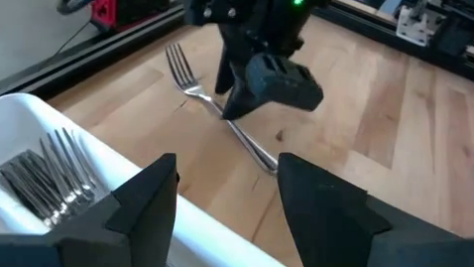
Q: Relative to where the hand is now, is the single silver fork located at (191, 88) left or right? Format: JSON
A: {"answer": "left"}
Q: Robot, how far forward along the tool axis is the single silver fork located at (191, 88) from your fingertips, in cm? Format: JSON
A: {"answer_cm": 26.8}
